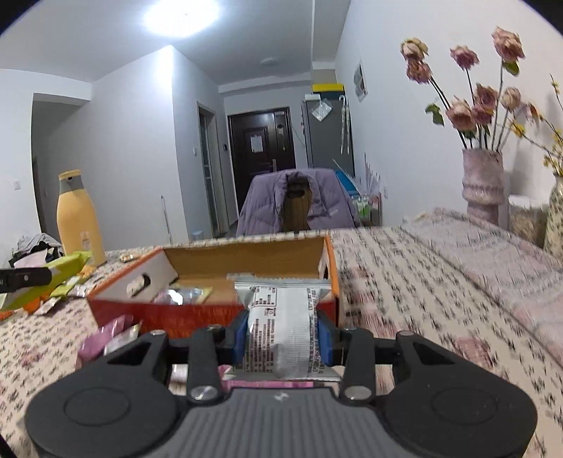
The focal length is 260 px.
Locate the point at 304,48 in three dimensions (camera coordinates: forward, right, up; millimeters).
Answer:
(2826, 303, 2879)

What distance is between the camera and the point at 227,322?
0.254 metres

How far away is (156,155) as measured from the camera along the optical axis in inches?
101.48

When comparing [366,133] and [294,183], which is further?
[366,133]

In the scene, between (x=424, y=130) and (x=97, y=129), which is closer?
(x=424, y=130)

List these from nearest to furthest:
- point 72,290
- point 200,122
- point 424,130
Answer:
1. point 72,290
2. point 424,130
3. point 200,122

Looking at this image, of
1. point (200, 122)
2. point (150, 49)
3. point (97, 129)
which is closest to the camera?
point (150, 49)

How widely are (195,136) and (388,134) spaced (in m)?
2.543

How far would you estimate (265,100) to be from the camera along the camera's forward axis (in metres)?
4.208

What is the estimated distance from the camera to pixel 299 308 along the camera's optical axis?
0.416ft

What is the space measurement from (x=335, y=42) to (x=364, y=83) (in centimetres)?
122.9

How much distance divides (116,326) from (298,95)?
4931 millimetres

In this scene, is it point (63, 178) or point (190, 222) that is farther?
point (190, 222)

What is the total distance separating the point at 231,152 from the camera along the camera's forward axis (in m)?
4.587

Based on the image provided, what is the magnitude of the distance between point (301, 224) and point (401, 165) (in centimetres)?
78.6

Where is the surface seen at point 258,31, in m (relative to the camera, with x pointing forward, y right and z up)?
(2.269, -0.296, 2.666)

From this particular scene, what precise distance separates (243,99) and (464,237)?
4.787 metres

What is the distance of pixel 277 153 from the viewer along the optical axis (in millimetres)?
4575

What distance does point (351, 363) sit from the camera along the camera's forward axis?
70 mm

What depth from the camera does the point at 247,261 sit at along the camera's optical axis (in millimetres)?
474

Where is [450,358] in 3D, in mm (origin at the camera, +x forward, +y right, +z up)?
(64, 52, -32)

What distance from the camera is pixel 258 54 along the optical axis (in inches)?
115.40

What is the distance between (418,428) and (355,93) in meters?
2.867
